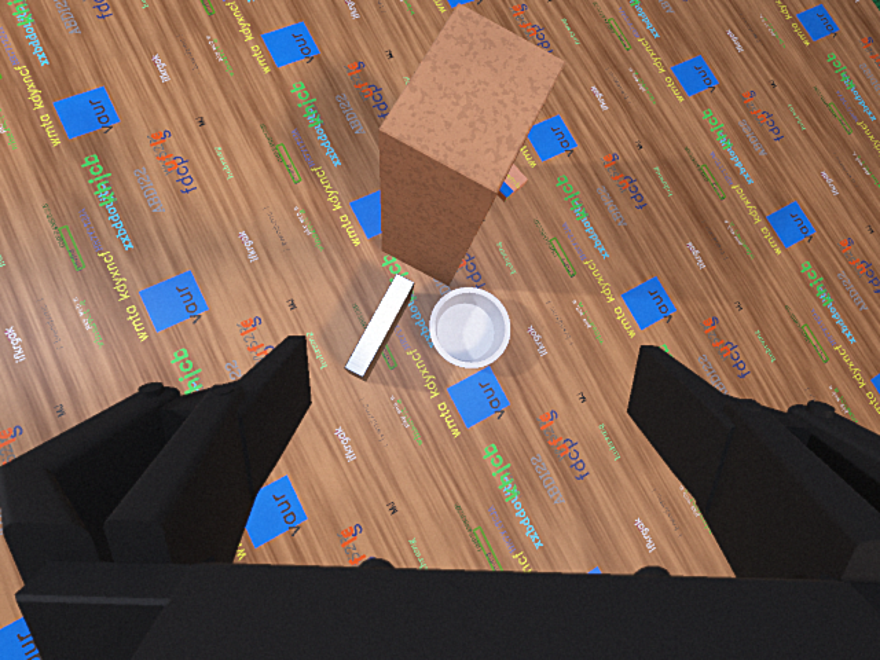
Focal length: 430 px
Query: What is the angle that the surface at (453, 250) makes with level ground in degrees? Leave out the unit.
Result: 90
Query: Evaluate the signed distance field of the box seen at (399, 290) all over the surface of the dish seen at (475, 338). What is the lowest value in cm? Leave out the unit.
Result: 2
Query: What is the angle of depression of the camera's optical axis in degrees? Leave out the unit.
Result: 77
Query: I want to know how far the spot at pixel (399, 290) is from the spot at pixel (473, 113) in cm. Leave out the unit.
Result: 13
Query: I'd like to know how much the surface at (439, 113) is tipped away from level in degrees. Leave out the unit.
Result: 0
